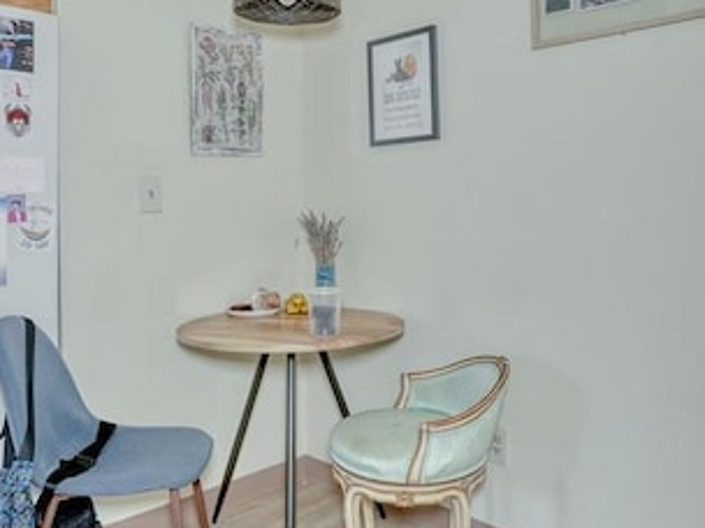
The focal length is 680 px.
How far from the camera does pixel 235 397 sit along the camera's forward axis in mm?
2913

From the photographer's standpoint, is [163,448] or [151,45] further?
[151,45]

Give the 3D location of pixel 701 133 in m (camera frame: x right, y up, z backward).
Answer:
(0.98, 0.37, -1.88)

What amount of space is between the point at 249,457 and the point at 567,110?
75.7 inches

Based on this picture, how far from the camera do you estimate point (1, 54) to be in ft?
6.64

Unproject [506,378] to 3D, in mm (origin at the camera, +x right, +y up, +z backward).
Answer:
(477, -348, -2126)

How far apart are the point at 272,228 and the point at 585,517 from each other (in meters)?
1.64

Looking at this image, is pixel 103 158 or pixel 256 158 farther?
pixel 256 158

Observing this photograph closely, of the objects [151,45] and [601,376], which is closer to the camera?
[601,376]

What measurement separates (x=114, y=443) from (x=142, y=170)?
39.4 inches

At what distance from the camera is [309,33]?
9.70 feet

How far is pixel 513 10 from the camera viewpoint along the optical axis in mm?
2243

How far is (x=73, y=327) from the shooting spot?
239 centimetres

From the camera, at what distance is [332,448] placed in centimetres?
212

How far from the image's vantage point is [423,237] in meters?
2.61

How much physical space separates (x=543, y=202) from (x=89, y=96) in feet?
5.35

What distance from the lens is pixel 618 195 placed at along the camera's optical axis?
2.05 metres

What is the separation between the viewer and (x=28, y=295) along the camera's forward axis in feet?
7.04

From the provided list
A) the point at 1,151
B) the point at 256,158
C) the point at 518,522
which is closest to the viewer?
the point at 1,151

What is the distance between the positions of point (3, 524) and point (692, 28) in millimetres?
2376

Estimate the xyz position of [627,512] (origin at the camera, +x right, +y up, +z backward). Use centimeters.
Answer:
(84, -75, -213)

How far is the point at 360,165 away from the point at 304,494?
143cm

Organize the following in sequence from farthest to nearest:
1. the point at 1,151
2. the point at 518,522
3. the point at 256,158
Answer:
the point at 256,158
the point at 518,522
the point at 1,151
